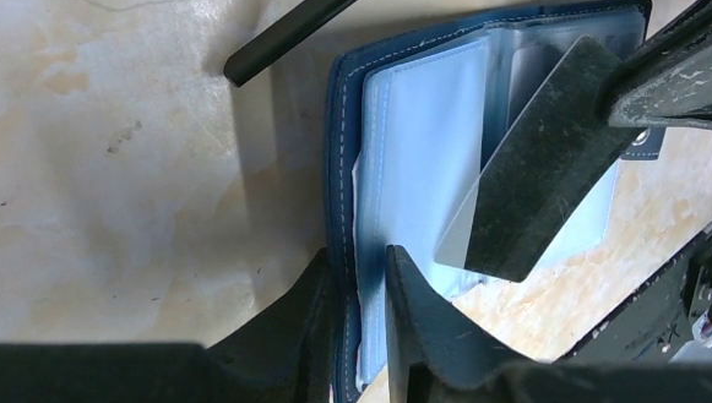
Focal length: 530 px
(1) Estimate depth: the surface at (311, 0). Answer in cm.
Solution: 11
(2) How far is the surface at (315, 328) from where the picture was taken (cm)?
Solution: 9
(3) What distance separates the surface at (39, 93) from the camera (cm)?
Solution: 10
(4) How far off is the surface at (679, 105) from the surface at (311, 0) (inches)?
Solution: 5
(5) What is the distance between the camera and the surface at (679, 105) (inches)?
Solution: 7
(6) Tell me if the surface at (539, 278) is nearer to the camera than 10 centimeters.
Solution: no
